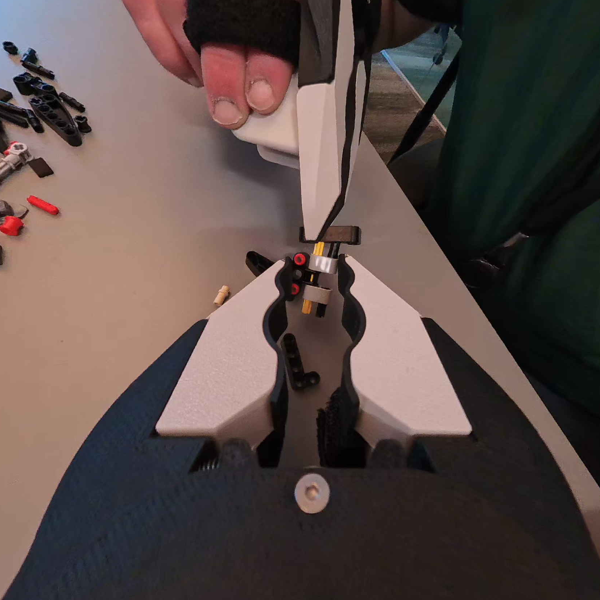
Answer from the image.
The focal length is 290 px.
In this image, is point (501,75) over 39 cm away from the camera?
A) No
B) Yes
A) No
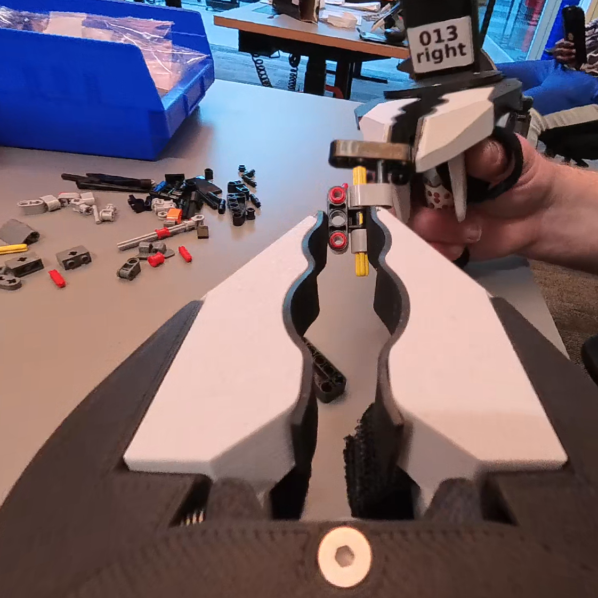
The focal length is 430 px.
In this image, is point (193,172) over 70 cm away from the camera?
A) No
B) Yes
A) No
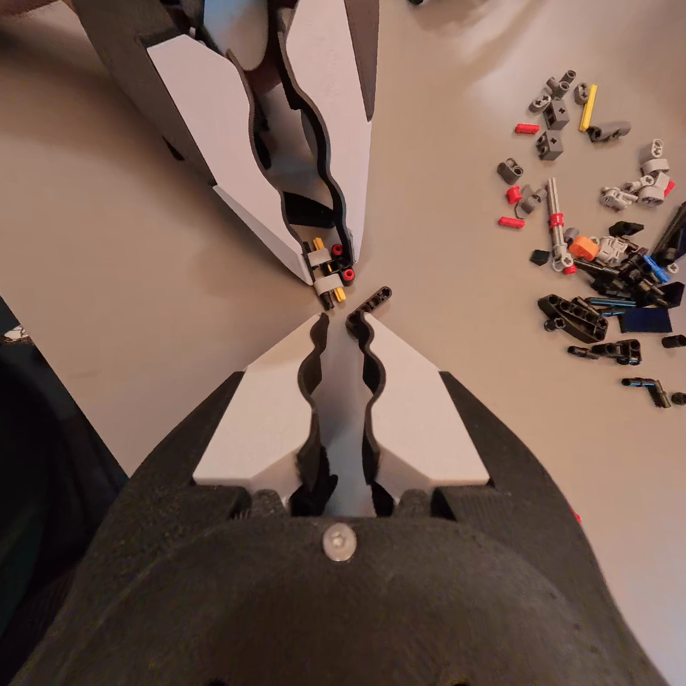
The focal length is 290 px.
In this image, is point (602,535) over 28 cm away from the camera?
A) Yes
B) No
B) No
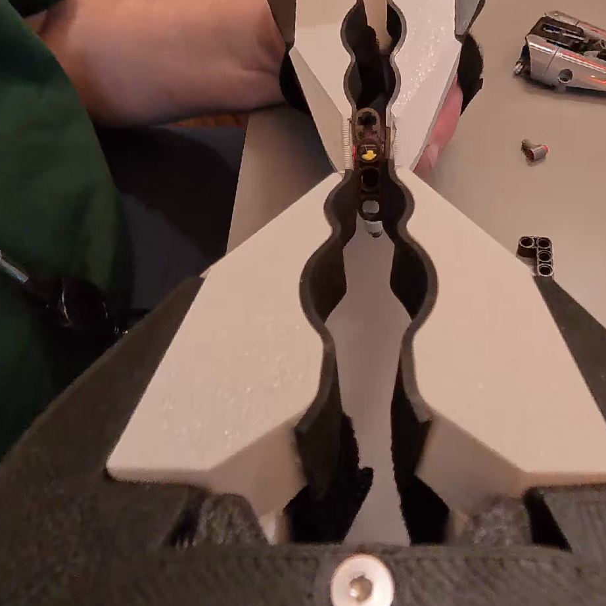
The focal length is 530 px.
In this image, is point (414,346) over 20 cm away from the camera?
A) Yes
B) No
B) No
